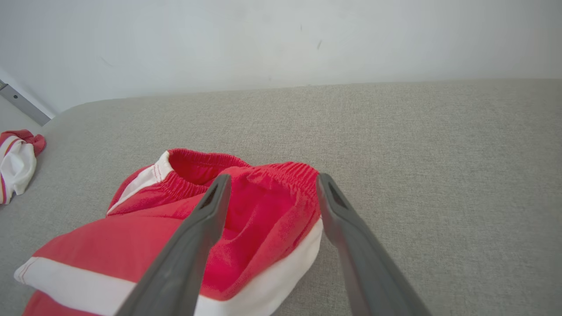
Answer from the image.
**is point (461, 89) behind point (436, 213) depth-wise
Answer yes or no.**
yes

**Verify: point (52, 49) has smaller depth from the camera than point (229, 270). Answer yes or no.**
no

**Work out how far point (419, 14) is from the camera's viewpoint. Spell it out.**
thirty-three centimetres

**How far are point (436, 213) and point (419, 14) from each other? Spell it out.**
thirty-four centimetres

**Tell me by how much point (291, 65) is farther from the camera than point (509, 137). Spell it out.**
twenty-five centimetres

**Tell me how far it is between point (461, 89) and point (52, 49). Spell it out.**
ninety-three centimetres

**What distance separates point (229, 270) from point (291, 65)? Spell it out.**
forty-three centimetres

